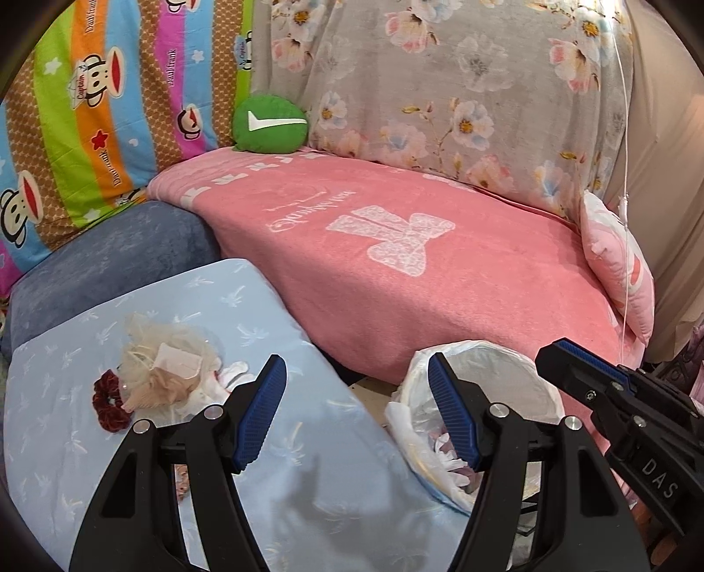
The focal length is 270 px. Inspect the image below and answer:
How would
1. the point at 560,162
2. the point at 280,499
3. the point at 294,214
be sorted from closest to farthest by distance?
1. the point at 280,499
2. the point at 294,214
3. the point at 560,162

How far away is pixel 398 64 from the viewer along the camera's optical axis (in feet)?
2.317

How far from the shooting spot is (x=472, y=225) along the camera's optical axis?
623mm

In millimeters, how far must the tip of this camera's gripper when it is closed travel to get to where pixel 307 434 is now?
190

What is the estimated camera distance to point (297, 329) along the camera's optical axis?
38.3cm

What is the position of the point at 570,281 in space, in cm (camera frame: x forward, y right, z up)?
(47.8, 48.5, 1.3)

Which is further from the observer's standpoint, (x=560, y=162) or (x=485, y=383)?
(x=560, y=162)

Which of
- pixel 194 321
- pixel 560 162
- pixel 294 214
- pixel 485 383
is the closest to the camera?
pixel 194 321

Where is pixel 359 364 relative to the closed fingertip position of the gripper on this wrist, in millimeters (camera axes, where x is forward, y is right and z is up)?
(390, 2, -118)

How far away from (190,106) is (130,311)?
85.8 centimetres

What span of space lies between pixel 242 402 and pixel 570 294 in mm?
613

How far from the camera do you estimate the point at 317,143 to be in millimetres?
1097

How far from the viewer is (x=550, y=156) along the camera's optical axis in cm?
64.9

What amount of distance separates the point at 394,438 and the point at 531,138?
92.3 centimetres

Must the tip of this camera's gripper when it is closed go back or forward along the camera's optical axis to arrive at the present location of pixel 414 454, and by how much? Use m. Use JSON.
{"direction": "forward", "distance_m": 0.102}

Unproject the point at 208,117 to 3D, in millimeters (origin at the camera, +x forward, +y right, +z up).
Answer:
(823, -616, 701)

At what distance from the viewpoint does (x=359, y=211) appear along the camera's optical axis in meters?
0.608

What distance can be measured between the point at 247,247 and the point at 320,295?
21.3cm

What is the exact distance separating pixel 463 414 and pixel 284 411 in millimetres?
255

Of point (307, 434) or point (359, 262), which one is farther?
point (359, 262)

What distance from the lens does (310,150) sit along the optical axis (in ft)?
3.693

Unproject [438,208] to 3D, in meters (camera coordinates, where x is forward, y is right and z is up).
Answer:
(0.673, 0.212, 0.209)

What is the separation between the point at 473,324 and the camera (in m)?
0.379

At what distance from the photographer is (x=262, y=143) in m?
1.002

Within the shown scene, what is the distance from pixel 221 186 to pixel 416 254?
0.591 m

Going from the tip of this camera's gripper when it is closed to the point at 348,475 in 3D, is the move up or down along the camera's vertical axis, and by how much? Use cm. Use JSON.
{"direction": "down", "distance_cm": 15.8}

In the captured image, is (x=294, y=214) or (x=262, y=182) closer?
(x=294, y=214)
